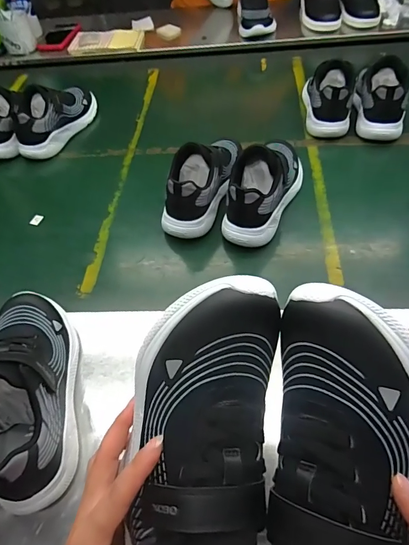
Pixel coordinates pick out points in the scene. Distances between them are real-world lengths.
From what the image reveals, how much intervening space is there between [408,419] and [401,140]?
2.014 ft

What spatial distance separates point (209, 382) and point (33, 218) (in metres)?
0.508

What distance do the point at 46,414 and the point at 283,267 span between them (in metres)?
0.352

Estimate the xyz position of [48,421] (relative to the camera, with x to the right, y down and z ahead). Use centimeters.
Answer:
(-13.8, 13.2, 32.7)

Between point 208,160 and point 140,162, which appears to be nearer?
point 208,160

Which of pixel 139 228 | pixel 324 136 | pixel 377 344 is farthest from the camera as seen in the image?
pixel 324 136

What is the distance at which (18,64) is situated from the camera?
37.64 inches

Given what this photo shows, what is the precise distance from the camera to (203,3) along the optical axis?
108.4cm

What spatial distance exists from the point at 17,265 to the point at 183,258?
9.84 inches

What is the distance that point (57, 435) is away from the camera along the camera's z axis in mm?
335

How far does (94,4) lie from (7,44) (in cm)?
90.1

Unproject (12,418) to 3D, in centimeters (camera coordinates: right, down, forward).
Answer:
(-18.5, 14.1, 35.5)

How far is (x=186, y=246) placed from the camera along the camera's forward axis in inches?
22.54

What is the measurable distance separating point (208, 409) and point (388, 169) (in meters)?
0.583

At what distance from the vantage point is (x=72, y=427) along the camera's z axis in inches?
14.40

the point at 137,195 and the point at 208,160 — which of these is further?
the point at 137,195

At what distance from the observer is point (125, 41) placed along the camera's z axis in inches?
36.88

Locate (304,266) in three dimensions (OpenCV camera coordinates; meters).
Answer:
(0.142, -0.008, 0.523)

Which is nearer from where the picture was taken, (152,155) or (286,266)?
(286,266)

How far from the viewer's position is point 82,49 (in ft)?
3.062

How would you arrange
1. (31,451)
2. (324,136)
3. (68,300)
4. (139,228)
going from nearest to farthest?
(31,451), (68,300), (139,228), (324,136)

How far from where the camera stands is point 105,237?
0.582 m

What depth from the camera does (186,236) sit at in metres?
0.545
